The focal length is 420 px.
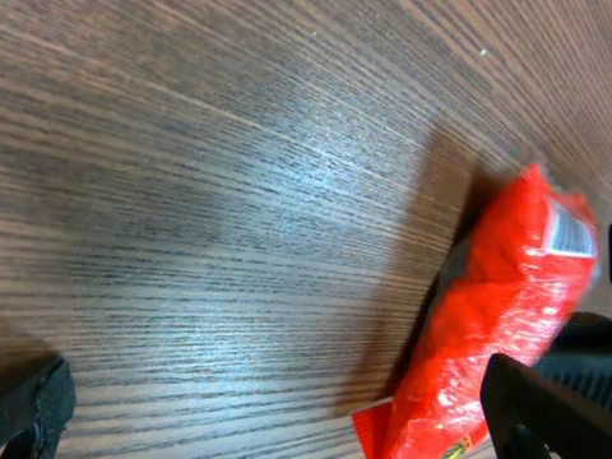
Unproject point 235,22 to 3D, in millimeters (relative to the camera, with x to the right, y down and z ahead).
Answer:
(-16, -46, 90)

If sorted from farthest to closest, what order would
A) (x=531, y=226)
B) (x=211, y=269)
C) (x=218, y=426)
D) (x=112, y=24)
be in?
(x=531, y=226)
(x=218, y=426)
(x=211, y=269)
(x=112, y=24)

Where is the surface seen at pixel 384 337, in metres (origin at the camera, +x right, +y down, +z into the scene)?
(0.033, 0.046, 0.180)

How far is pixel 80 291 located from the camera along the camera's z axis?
9.0 cm

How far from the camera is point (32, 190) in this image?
0.077 metres

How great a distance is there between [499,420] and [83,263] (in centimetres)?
9.7

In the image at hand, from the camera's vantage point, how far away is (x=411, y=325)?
0.190 metres

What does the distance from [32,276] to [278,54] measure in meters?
0.075

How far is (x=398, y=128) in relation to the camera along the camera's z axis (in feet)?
0.446

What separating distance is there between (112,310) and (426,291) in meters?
0.135

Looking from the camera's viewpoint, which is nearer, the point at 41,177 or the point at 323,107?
the point at 41,177

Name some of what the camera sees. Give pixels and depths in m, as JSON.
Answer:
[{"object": "packet", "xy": [500, 318], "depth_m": 0.168}]

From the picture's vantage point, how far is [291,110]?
0.108 metres

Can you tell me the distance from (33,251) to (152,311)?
0.033 m

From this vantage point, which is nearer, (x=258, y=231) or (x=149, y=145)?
(x=149, y=145)

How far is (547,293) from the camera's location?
0.570ft

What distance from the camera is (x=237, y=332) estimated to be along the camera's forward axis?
12.5 centimetres

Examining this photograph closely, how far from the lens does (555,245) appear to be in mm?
169
